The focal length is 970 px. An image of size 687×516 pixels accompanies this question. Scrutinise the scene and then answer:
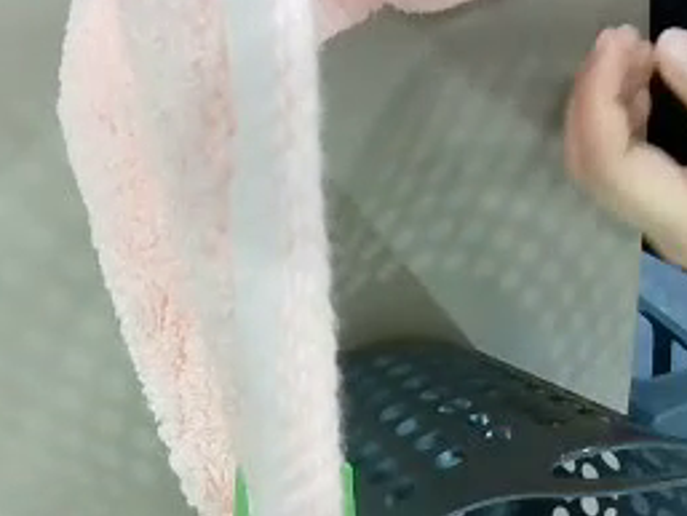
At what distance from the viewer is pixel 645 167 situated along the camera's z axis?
38.7 cm

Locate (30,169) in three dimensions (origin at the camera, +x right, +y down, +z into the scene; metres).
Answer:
(-0.150, -0.043, 0.447)

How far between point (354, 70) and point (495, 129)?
3.58 inches

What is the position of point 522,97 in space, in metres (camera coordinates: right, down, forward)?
(0.101, -0.090, 0.532)

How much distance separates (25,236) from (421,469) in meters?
0.224

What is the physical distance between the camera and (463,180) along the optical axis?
53.2cm

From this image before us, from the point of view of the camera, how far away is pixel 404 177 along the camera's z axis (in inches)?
20.43

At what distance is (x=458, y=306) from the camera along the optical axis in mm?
552

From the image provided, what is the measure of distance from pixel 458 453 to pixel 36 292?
22.6 cm

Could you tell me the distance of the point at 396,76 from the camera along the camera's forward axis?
502mm

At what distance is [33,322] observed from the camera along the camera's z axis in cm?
46.6

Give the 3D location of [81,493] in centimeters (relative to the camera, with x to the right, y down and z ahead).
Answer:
(-14.1, 12.8, 49.9)

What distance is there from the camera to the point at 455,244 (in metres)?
0.540

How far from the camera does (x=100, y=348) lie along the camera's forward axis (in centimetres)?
48.2

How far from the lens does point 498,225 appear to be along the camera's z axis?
54.8cm

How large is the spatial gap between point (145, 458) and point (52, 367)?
0.243 feet
